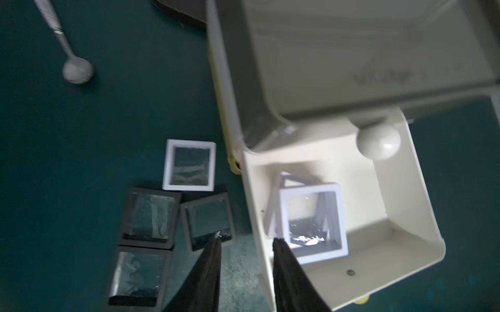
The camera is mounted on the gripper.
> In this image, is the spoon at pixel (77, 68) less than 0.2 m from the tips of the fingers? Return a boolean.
false
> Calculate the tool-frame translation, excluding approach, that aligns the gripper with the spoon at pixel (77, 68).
left 0.246 m / up 0.074 m
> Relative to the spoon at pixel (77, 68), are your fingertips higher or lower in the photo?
lower
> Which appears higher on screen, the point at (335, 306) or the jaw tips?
the jaw tips
